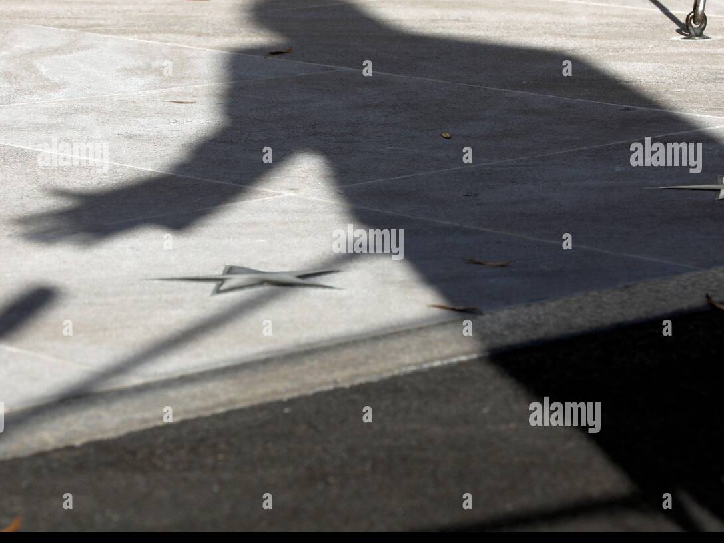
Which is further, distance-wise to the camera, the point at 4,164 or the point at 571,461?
the point at 4,164

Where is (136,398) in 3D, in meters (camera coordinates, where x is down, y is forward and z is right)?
(0.42, 4.46, -0.75)

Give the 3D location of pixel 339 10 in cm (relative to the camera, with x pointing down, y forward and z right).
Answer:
(-251, 1289, -22)

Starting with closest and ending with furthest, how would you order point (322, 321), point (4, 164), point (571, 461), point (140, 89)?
point (571, 461)
point (322, 321)
point (4, 164)
point (140, 89)

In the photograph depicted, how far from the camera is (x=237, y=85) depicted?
9881 millimetres

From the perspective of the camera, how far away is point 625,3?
13.4 metres

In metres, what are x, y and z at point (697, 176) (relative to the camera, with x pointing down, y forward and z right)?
(-0.53, 7.49, 1.87)

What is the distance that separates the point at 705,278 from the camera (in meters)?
5.71

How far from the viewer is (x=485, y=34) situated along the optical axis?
11.9 metres

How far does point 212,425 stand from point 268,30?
8042 mm

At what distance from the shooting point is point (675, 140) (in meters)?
8.25

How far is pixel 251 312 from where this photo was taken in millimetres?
5307

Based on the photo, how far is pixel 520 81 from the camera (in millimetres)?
10098

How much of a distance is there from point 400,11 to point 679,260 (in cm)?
726

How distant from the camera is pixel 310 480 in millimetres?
3926

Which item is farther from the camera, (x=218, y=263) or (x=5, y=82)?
(x=5, y=82)

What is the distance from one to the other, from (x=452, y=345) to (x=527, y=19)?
8111mm

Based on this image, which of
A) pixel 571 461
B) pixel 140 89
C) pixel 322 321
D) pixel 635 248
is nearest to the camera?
pixel 571 461

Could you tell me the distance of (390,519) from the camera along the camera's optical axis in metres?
3.71

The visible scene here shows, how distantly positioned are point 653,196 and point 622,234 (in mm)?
771

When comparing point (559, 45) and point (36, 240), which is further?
point (559, 45)

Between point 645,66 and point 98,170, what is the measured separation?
490cm
